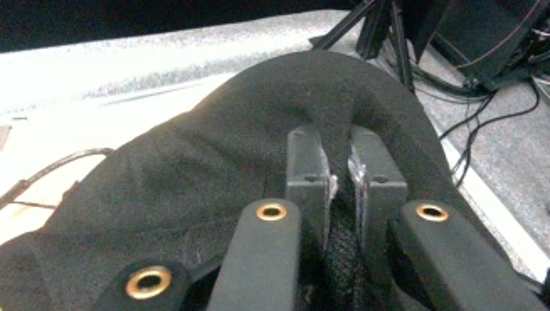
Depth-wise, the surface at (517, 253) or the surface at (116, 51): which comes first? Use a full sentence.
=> For the surface at (517, 253) versus the surface at (116, 51), closer to the camera is the surface at (517, 253).
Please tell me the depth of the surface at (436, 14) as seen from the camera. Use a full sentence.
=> From the lens, the surface at (436, 14) is about 1.33 m away.
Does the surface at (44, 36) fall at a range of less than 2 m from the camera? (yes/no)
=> Yes.
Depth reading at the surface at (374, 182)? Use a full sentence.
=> Along the camera's viewing axis, the surface at (374, 182) is 0.08 m out.
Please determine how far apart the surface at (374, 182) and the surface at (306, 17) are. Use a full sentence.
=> The straight-line distance between the surface at (374, 182) and the surface at (306, 17) is 1.69 m.
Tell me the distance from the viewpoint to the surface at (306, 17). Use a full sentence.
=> Relative to the camera, the surface at (306, 17) sits at a depth of 1.64 m.
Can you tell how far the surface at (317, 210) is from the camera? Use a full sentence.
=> The camera sees the surface at (317, 210) at a depth of 0.08 m.
